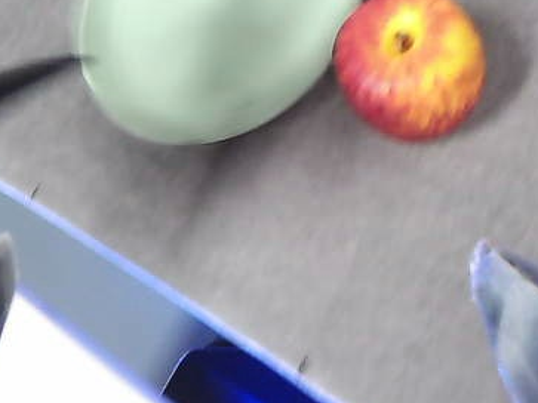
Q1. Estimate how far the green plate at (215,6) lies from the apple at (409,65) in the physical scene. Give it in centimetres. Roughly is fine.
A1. About 18 centimeters apart.

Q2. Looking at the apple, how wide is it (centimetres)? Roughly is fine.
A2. About 7 centimeters, judging by the image.

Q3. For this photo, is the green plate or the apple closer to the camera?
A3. The apple, I think.

